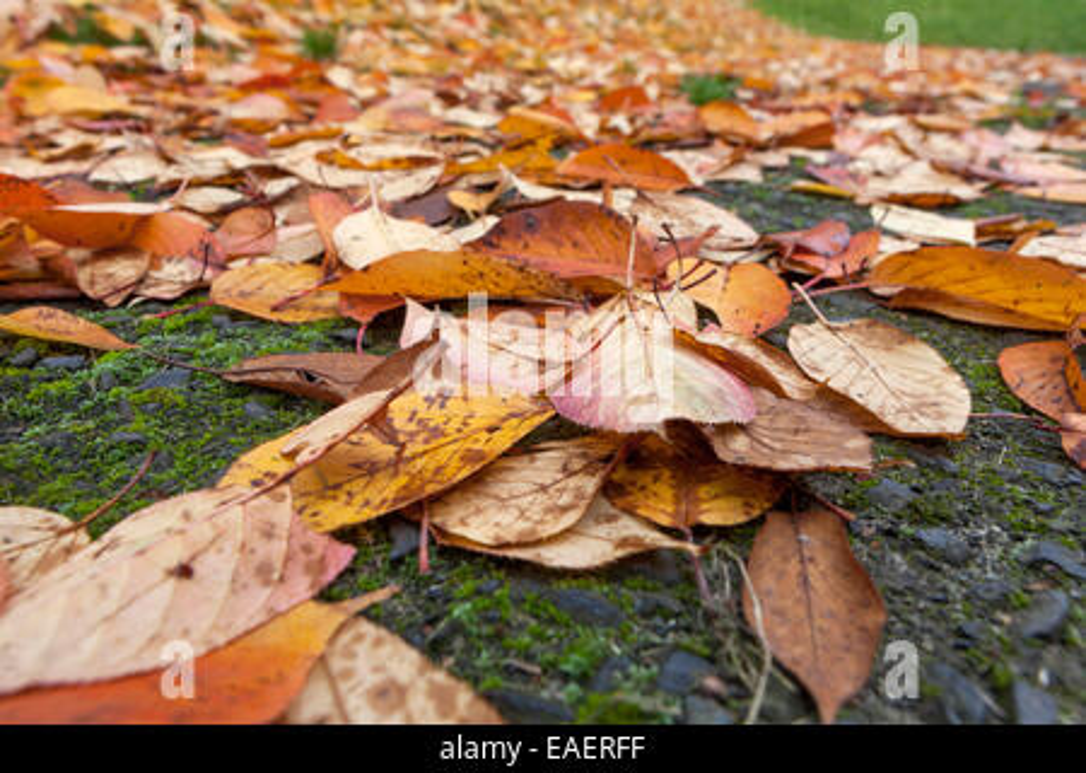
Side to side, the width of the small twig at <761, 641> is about 2mm.
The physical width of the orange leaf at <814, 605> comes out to 32mm.
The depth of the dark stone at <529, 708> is 197mm.
